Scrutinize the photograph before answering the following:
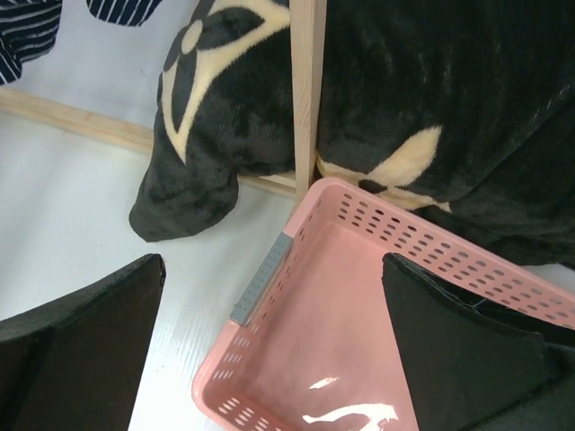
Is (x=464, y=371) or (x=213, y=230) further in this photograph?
(x=213, y=230)

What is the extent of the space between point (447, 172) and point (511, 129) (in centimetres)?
4.8

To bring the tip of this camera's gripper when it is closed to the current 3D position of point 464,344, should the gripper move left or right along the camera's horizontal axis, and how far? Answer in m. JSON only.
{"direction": "right", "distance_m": 0.046}

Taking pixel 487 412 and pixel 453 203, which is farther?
pixel 453 203

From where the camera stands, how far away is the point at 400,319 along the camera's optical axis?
0.129 m

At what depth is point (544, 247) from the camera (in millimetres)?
326

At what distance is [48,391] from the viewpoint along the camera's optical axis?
7.4 cm

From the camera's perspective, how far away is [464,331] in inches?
3.39

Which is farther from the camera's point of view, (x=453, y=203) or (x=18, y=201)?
(x=18, y=201)

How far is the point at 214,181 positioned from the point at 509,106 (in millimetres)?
216

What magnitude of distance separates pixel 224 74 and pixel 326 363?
263 mm

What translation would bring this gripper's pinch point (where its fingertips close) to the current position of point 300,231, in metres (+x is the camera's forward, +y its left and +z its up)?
(0.174, -0.017, 0.004)

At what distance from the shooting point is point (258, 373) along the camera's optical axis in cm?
35.4

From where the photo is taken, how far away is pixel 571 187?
0.259 metres

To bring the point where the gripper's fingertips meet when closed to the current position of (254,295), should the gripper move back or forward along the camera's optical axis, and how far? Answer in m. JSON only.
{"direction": "forward", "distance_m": 0.148}

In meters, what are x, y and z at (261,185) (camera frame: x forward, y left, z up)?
(0.408, 0.027, 0.032)

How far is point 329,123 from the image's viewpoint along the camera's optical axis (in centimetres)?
27.8

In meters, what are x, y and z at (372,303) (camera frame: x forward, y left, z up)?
(0.373, -0.081, -0.085)

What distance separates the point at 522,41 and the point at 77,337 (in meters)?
0.268

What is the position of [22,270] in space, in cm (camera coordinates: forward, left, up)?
(39.8, 28.0, -5.8)

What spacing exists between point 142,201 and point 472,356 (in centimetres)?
31.2

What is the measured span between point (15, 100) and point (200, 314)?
33.8cm

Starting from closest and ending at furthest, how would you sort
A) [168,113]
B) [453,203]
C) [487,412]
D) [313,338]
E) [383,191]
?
[487,412] → [168,113] → [453,203] → [383,191] → [313,338]

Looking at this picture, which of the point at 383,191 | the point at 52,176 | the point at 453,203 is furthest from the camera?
the point at 52,176

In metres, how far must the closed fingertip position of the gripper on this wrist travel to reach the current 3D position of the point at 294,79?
0.122

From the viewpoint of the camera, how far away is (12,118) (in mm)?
463

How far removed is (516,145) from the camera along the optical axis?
0.253 meters
